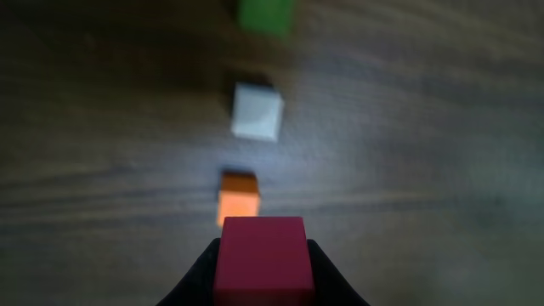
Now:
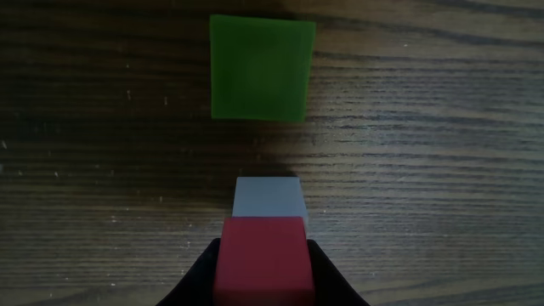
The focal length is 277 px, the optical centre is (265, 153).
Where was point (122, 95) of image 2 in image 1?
[176, 18]
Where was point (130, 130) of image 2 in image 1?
[176, 42]
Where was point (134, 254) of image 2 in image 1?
[156, 139]
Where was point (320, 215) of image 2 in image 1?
[287, 123]
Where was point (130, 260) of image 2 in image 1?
[152, 144]
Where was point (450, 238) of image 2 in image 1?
[370, 154]
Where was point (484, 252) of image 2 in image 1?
[391, 169]
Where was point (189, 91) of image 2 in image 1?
[218, 22]
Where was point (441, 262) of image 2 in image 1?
[364, 173]
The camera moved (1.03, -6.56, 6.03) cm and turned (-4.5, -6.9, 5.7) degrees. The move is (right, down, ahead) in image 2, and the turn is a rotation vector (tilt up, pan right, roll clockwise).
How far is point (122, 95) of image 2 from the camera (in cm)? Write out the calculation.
Match in image 1: (176, 18)
Lens distortion: small
Corrected for the turn = (176, 18) rotated by (4.5, 6.9, -5.7) degrees = (195, 3)
Parallax in y = 3 - 95 = -92 px
Pixels from centre = 3 - 153 = -150 px
Depth = (focal length · move down - pixels from centre · move ahead) / parallax = (277 · (-6.56) - (-150) · 6.03) / (-92) = (-1817.12 - (-904.5)) / (-92) = -912.62 / (-92) = 9.9 cm
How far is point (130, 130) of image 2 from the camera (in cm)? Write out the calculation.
Match in image 1: (176, 42)
Lens distortion: small
Corrected for the turn = (176, 42) rotated by (4.5, 6.9, -5.7) degrees = (198, 28)
Parallax in y = 28 - 130 = -102 px
Pixels from centre = 28 - 153 = -125 px
Depth = (focal length · move down - pixels from centre · move ahead) / parallax = (277 · (-6.56) - (-125) · 6.03) / (-102) = (-1817.12 - (-753.75)) / (-102) = -1063.37 / (-102) = 10.4 cm
